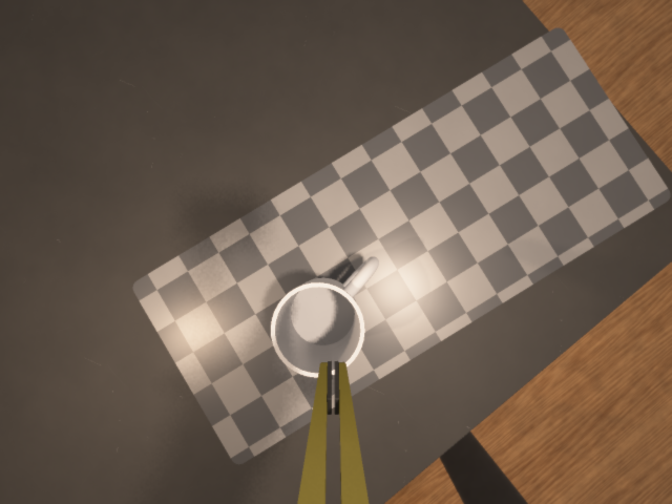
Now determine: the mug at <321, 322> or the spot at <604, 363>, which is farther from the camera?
the spot at <604, 363>
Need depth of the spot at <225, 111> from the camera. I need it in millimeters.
329 mm
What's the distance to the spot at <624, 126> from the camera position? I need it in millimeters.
325 mm
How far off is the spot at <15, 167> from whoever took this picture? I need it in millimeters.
328 mm
